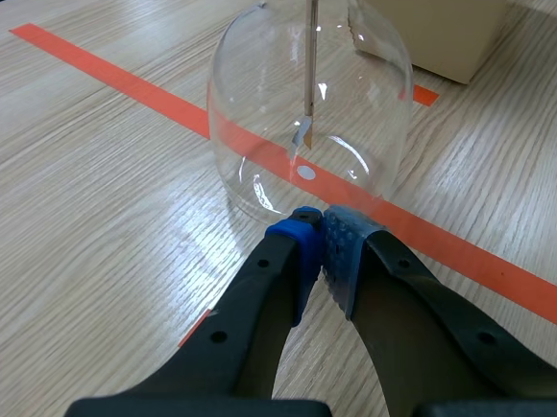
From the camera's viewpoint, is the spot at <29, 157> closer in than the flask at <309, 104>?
No.

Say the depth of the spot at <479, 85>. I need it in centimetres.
Roughly 27.4 cm.

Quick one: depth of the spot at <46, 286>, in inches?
Roughly 6.9 in.

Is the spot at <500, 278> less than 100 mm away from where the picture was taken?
No.

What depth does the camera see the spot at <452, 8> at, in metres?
Roughly 0.241 m.

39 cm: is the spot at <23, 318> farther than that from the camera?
No.

